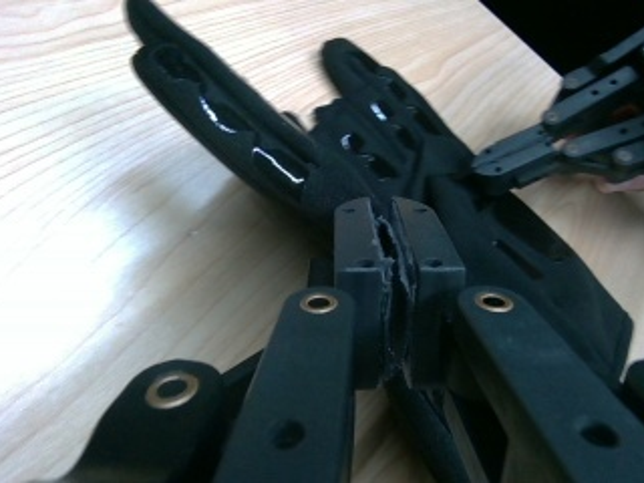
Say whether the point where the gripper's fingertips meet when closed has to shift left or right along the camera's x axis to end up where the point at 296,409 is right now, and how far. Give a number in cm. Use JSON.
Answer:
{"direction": "left", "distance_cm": 2.0}

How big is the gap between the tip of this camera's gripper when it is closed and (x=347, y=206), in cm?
1.5

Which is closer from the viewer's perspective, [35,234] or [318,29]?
[35,234]

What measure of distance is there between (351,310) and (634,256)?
28.2 centimetres

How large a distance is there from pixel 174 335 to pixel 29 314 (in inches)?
1.62

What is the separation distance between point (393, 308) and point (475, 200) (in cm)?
15.3

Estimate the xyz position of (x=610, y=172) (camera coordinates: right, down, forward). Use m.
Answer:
(0.139, -0.033, 0.200)

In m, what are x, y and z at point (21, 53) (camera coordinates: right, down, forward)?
(-0.118, -0.074, 0.180)

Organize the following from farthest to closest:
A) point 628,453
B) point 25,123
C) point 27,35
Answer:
1. point 27,35
2. point 25,123
3. point 628,453

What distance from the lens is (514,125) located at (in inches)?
11.68

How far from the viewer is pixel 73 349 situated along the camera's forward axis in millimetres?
134

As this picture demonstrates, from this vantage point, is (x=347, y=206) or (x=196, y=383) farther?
(x=347, y=206)

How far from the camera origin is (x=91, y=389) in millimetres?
131

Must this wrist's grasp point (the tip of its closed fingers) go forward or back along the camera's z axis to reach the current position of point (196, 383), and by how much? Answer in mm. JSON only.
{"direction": "back", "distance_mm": 48}

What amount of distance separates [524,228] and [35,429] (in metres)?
0.219

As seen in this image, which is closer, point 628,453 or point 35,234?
point 628,453

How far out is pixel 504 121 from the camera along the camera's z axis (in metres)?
0.293

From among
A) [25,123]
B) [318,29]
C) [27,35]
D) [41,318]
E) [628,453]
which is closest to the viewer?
[628,453]

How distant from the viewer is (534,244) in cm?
22.2

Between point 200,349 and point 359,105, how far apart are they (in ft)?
0.480

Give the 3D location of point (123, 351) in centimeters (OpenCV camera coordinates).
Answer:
(-6.1, 3.4, 13.9)

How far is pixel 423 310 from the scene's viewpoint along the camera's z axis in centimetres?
8.3

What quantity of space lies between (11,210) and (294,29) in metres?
0.179

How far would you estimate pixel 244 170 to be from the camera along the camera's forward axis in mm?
131

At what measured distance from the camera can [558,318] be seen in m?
0.202

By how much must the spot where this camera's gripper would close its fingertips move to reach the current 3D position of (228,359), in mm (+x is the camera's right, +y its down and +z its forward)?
(-48, 37, 38)

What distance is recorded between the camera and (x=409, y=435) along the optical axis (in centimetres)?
15.4
